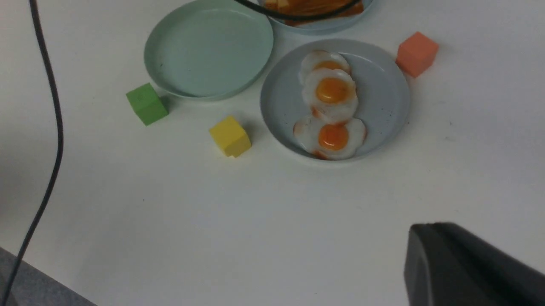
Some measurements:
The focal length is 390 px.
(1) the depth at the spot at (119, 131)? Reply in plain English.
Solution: The camera is 52.4 cm from the spot at (119, 131).
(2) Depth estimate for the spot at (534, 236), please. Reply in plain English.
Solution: Looks like 40.6 cm.
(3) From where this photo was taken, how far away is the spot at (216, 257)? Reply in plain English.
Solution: Maybe 43.3 cm.
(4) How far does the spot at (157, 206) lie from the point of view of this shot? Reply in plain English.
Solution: Approximately 46.8 cm.
